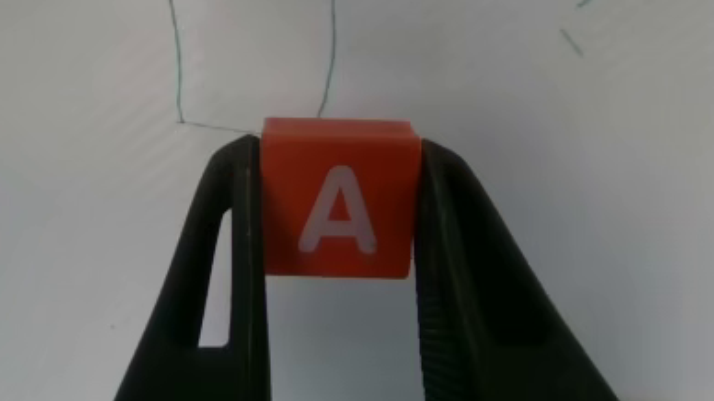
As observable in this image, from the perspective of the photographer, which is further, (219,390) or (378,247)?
(378,247)

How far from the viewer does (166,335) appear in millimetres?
78

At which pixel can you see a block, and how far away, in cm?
(339, 197), 11.2 cm

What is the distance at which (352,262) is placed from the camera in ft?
0.384

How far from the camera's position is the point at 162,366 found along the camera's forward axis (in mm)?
75

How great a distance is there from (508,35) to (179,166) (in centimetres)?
10.4

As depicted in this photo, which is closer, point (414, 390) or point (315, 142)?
point (315, 142)

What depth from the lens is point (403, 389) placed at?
20.1cm

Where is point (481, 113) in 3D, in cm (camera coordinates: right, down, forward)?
(3.6, -2.6, 18.1)

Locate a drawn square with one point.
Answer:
(251, 41)

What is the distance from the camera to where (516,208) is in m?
0.190

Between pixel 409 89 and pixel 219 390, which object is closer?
pixel 219 390

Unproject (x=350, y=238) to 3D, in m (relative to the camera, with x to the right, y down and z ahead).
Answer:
(-0.002, 0.007, 0.115)

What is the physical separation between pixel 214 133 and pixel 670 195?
0.460 ft

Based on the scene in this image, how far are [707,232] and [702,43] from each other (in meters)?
0.058

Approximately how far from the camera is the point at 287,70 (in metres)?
0.172

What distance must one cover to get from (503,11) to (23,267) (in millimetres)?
166

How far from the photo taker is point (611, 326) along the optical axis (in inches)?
7.99

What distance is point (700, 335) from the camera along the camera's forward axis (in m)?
0.207
